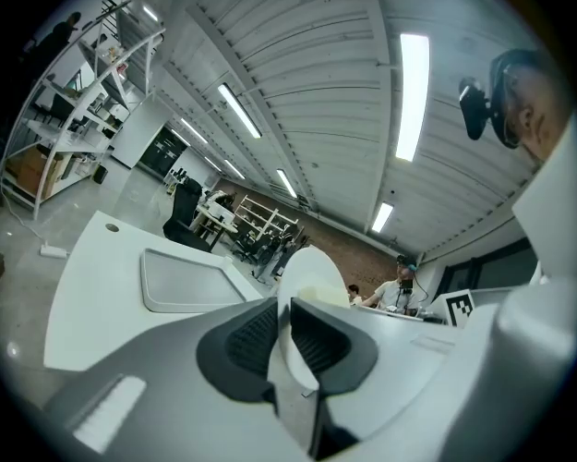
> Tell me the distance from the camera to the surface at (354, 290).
The distance between the lens and the surface at (354, 290) is 2.67 m.
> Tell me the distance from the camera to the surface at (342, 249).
The distance between the lens and the surface at (342, 249) is 4.02 m.
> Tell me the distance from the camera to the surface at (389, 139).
The distance between the lens and the surface at (389, 139) is 1.22 m.
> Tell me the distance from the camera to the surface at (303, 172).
The distance between the lens and the surface at (303, 172) is 3.32 m.
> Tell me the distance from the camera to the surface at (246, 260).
The distance between the lens and the surface at (246, 260) is 3.96 m.
